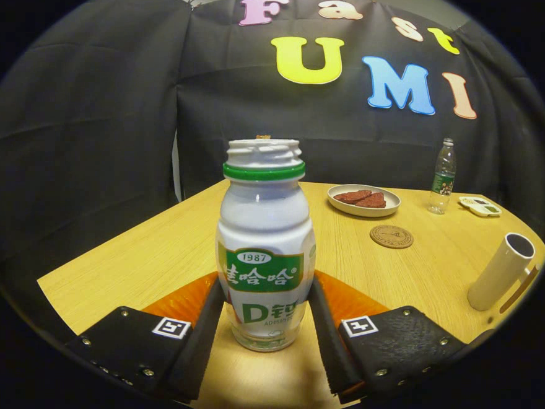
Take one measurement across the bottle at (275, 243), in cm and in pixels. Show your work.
True span ≈ 5.0 cm
Opposite edges: (216, 247), (315, 242)
Span in pixels = √((315 − 216)² + (247 − 242)²) = 99 px
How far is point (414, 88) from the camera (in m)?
0.568
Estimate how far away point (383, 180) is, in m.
0.718
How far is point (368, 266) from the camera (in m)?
0.237
